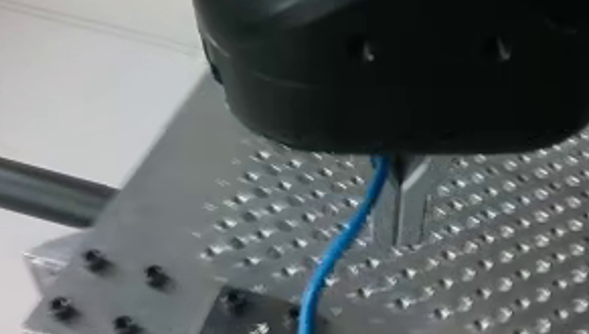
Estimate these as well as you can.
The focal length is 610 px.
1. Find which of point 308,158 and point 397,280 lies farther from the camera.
point 308,158
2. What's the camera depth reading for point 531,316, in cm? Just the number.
30.4
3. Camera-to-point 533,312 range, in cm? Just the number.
30.5
